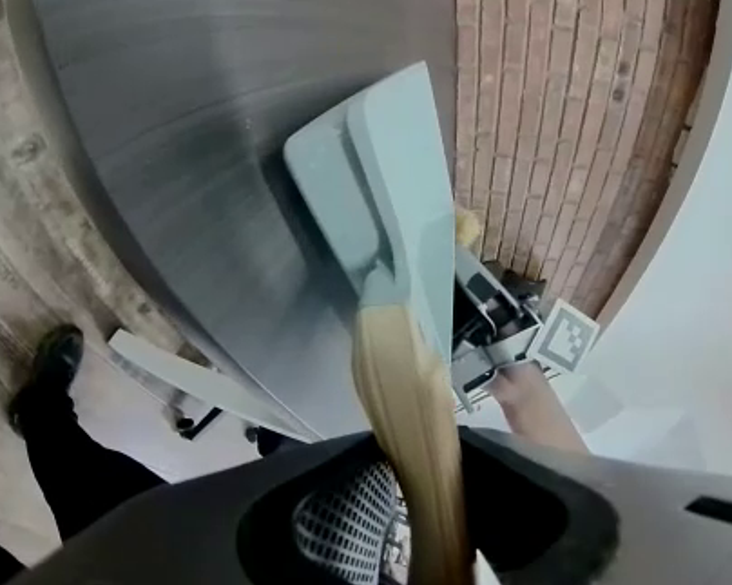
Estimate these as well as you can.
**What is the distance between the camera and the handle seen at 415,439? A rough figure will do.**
78 millimeters

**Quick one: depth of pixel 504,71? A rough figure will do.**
524 millimeters

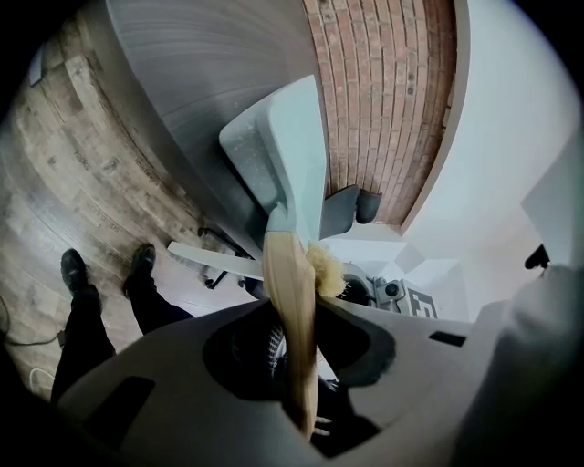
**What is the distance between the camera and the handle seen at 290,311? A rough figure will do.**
75 millimeters

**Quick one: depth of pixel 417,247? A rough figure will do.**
972 millimeters

